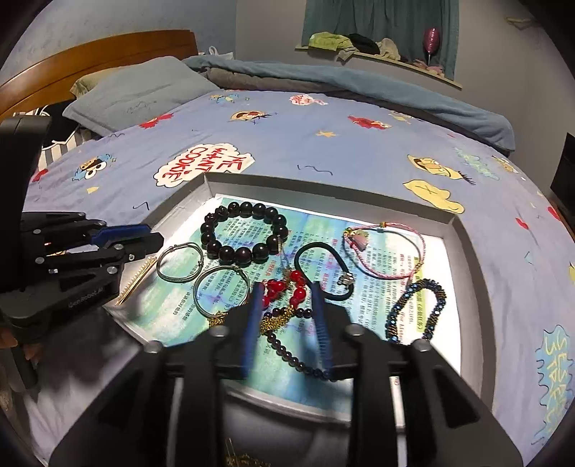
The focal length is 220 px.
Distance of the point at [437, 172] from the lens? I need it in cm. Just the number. 33.4
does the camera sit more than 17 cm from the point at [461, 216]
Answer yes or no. Yes.
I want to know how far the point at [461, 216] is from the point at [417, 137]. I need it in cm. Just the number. 39.2
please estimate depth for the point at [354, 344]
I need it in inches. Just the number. 2.8
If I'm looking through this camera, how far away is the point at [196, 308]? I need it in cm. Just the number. 15.2
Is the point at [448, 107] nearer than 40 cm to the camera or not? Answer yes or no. No.
